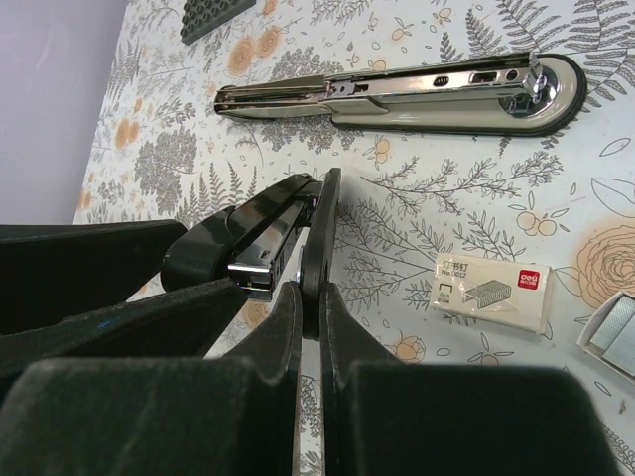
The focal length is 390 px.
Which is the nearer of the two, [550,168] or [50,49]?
[550,168]

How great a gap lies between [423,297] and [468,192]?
0.07 m

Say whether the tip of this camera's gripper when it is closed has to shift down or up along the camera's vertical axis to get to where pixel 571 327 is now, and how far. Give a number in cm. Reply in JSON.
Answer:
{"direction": "down", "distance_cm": 2.1}

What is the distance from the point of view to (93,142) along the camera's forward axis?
25.59 inches

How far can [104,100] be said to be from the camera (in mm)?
637

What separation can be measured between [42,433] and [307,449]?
278 millimetres

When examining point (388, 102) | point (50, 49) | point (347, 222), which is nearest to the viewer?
point (388, 102)

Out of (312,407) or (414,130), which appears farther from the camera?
(312,407)

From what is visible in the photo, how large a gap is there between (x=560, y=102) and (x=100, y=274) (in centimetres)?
22.7

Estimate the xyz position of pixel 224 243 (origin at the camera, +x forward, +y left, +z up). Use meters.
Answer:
(0.153, 0.037, 0.000)

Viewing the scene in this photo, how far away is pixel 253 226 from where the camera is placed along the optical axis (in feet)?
0.57

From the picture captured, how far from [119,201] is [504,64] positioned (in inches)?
20.21

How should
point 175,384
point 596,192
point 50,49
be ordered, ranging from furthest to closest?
point 50,49, point 596,192, point 175,384

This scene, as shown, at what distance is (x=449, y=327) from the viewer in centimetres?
21.9

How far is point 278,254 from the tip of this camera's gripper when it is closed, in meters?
0.02

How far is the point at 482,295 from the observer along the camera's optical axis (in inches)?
7.57

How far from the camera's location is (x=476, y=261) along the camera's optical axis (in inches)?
7.76

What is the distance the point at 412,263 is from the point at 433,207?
3.6 centimetres

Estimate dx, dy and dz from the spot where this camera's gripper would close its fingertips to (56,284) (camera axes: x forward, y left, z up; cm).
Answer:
(0.1, 10.1, 0.3)

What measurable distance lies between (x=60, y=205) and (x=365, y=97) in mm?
646

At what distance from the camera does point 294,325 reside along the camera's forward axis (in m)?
0.10

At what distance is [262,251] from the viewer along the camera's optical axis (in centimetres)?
16.0

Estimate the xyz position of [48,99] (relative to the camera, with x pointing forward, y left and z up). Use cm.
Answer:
(62.1, 43.4, 23.0)

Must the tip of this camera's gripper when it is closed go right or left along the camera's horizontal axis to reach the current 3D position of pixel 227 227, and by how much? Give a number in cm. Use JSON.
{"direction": "left", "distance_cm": 3.8}

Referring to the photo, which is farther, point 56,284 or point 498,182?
point 498,182

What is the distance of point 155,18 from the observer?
1.784ft

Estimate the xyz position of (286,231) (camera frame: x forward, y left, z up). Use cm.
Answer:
(18.6, 1.5, 0.5)
